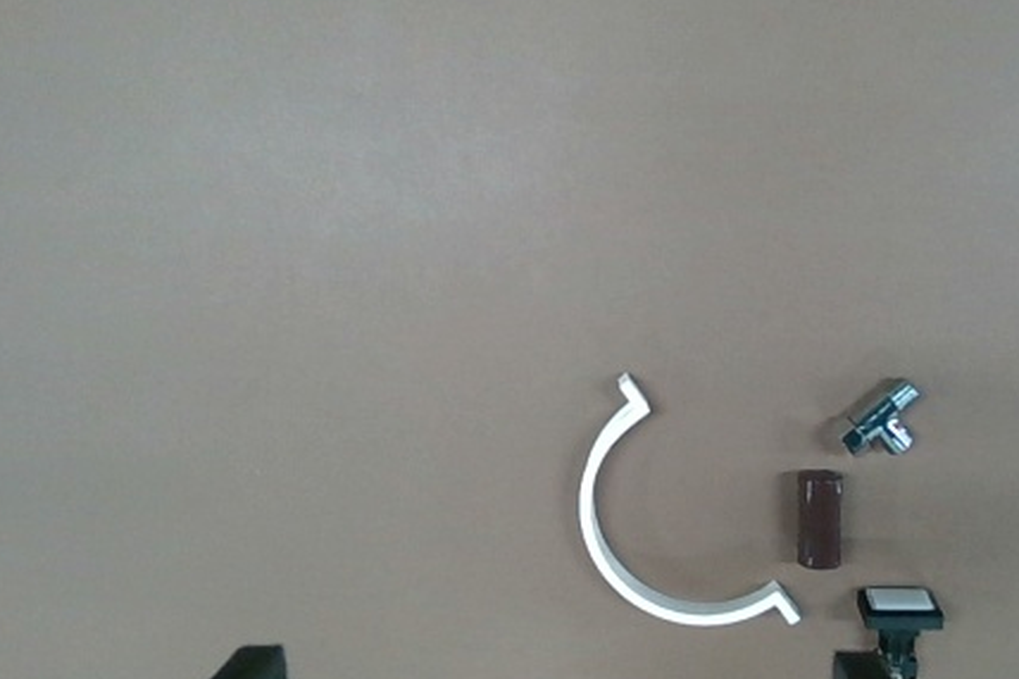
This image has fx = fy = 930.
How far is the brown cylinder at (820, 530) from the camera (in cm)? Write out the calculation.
True span ≈ 6.5 cm
Edges: (820, 470), (820, 568)
Span in the image = 568 - 470 = 98 px
Distance from the camera = focal length * true span / span in the image = 930 * 6.5 / 98 = 61.7 cm
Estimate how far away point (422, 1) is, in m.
0.608
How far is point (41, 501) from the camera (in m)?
0.663
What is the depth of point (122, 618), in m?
0.670
